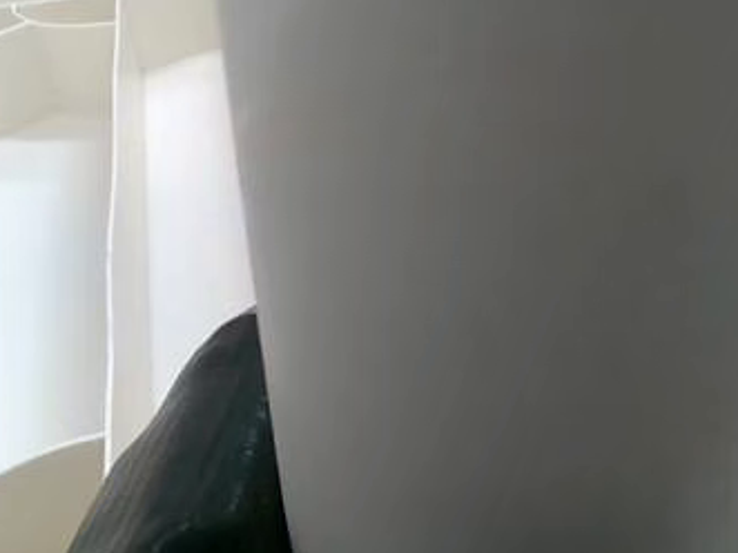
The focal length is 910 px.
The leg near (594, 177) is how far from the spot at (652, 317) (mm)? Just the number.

11

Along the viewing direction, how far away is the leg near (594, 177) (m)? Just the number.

0.056

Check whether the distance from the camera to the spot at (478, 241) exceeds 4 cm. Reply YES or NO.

YES.

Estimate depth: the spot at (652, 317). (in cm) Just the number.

6.0

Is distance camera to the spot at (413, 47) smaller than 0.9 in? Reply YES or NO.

NO.

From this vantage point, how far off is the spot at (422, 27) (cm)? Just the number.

5.3

